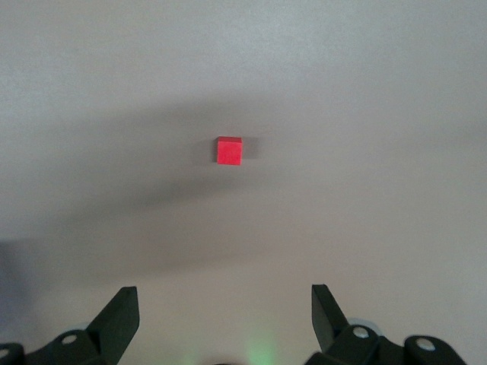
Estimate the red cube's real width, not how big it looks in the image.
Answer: around 3.6 cm
